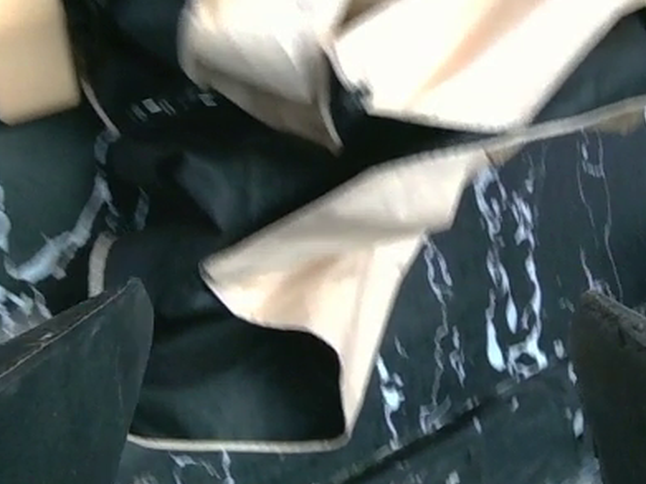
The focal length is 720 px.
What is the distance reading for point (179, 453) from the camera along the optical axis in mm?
279

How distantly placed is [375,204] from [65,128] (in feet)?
0.386

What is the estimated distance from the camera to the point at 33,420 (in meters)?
0.102

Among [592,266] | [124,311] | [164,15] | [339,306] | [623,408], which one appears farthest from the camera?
[592,266]

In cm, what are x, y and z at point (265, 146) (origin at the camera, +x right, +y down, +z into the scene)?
(-1.5, -2.6, 19.4)

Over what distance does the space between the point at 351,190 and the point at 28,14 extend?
97 mm

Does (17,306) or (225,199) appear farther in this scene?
(17,306)

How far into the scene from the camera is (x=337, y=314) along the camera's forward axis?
0.226 m

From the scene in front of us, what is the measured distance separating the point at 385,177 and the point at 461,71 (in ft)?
0.115

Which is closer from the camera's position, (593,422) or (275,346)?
(593,422)

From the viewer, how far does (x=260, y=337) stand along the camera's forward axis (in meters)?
0.227

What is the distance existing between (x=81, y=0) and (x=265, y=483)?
0.197 meters

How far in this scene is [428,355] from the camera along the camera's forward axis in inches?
13.19

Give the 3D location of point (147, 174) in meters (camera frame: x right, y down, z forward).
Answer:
(-0.056, -0.022, 0.235)

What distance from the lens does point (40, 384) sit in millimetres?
104

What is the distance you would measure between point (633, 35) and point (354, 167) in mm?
100

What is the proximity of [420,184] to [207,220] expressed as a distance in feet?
0.194

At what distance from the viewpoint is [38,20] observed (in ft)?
0.626

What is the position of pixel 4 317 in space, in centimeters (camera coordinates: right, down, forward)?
(-10.4, 2.5, 24.2)

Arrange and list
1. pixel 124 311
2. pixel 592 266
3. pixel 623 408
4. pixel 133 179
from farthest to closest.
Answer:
pixel 592 266 → pixel 133 179 → pixel 124 311 → pixel 623 408

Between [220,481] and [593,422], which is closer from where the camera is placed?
[593,422]

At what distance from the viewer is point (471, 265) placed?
0.342m

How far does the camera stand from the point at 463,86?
7.26 inches
